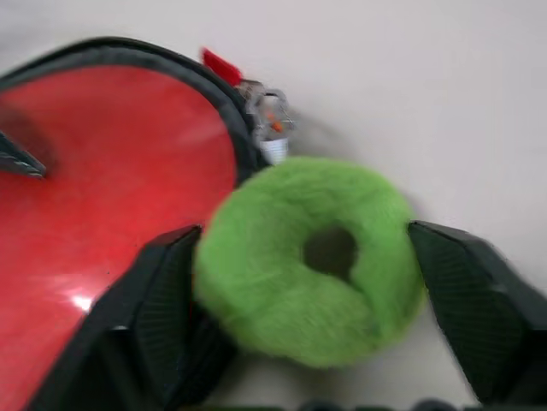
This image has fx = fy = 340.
Query: Depth reading at the green plush toy? (Unit: mm) Just the number.
Result: 80
Query: The green plush toy: how wide? (Unit: mm) Just the number.
Result: 60
